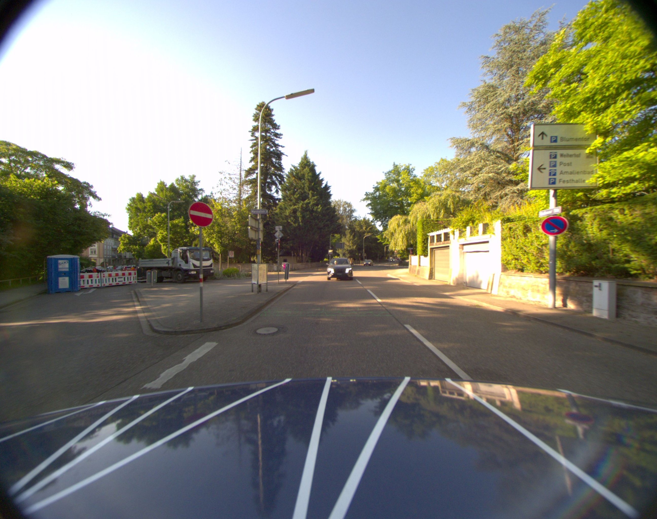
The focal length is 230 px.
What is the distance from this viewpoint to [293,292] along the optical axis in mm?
11549

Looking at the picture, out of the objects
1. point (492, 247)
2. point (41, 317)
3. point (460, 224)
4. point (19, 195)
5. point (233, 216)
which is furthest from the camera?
point (233, 216)

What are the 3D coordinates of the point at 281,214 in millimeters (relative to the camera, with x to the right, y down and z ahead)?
(-7498, -7438, 35860)

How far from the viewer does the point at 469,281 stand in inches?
507

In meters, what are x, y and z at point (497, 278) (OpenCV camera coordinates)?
(7.26, 0.72, 9.99)

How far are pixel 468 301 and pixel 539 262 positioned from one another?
2772mm

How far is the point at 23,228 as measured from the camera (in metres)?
16.9

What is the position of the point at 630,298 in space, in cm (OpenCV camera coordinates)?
(725, 88, 555)

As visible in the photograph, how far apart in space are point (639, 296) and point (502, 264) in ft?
14.6

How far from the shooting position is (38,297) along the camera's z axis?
42.5 ft

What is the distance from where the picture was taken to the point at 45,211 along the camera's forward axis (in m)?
17.7

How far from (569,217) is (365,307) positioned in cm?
902

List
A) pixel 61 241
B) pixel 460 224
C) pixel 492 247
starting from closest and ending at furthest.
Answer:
pixel 492 247 < pixel 460 224 < pixel 61 241

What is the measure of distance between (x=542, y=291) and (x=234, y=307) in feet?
34.3

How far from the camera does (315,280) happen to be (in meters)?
17.9

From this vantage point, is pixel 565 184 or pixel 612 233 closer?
pixel 612 233

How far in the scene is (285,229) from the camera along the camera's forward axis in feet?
109

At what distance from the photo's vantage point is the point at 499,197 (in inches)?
778

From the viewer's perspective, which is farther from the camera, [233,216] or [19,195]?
[233,216]

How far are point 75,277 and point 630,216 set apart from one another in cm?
2458

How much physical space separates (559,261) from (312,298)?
335 inches

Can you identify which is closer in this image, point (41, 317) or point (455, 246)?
point (41, 317)

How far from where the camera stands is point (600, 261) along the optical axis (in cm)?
720
